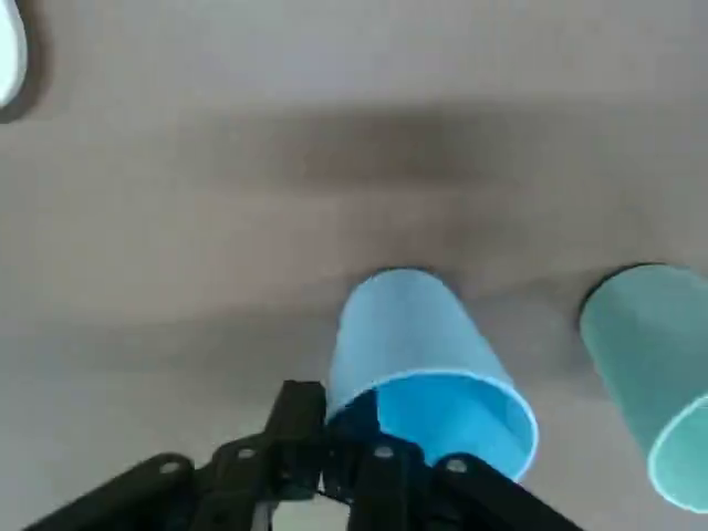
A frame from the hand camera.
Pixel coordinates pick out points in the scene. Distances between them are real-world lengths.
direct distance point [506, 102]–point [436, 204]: 1.9 inches
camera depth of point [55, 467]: 10.8 inches
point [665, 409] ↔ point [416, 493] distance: 4.0 inches
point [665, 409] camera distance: 5.6 inches
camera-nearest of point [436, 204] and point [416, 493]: point [416, 493]
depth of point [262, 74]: 6.4 inches
